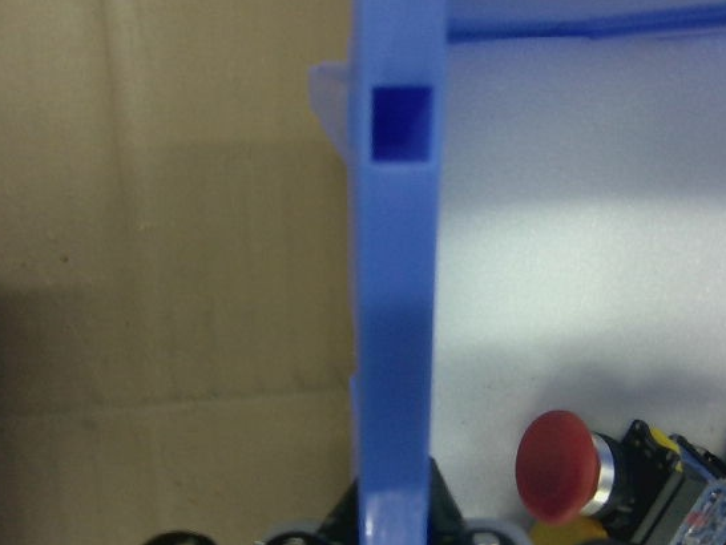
1. I'm wondering how far pixel [140, 464] is from pixel [666, 508].
A) 12.8 cm
B) 23.6 cm
B
2. distance camera pixel [666, 508]
A) 21.4 cm
B) 36.6 cm
A
3. Please report the distance between the lens and pixel [291, 198].
A) 29.4 cm
B) 64.3 cm
C) 140.6 cm
A
4. What's the depth to pixel [450, 504]?
A) 25.9 cm
B) 13.3 cm
B
